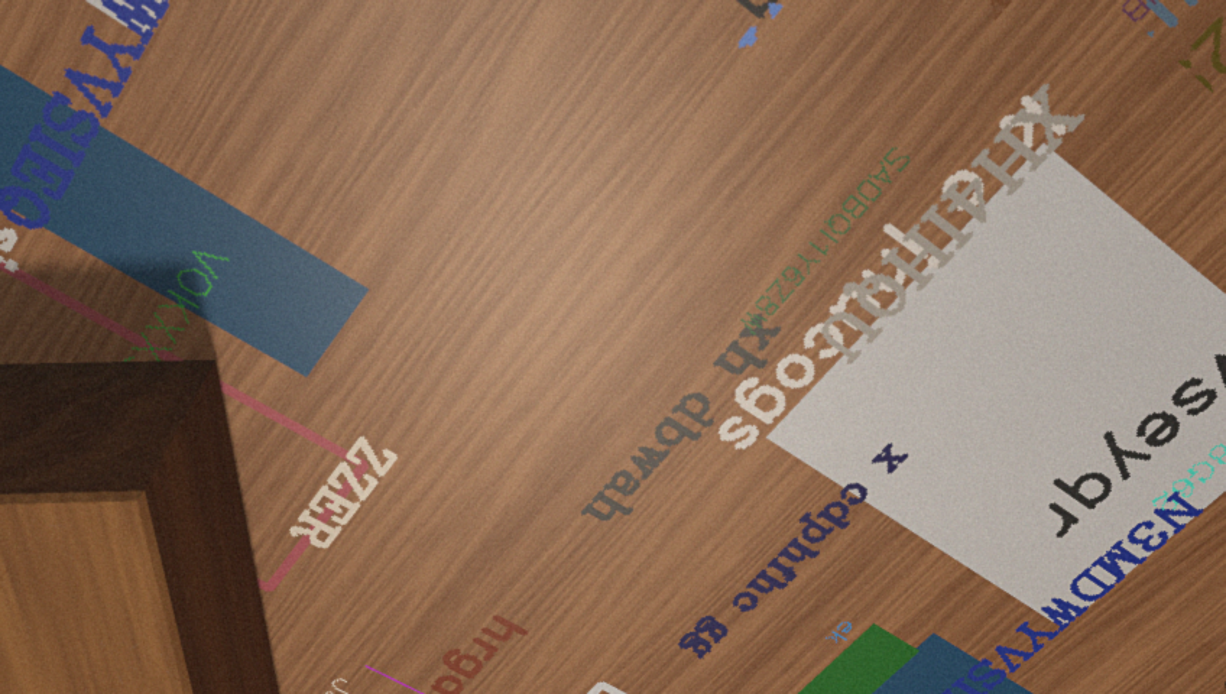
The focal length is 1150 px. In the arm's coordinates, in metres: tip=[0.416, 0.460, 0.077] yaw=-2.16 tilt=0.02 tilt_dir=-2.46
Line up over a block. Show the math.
Block: at (125, 535)
Spot straight below the gripper: (547, 116)
Offset right in the image ≈ -0.070 m
Offset up in the image ≈ -0.057 m
Image right, in the arm's axes = (cos(yaw), sin(yaw)) = (cos(-2.16), sin(-2.16)) = (-0.556, -0.831)
Image up, in the arm's axes = (-sin(yaw), cos(yaw)) = (0.831, -0.556)
Move = offset right × image right + offset up × image up = -0.070 × (-0.556, -0.831) + (-0.057) × (0.831, -0.556) = (-0.008, 0.090) m
New position = tip + move = (0.416, 0.460) + (-0.008, 0.090) = (0.408, 0.550) m
Length of the move = √((-0.008)² + 0.090²) = 0.090 m
Lined up before moving (within 0.02 m)? 0.090 ≥ 0.02, so no
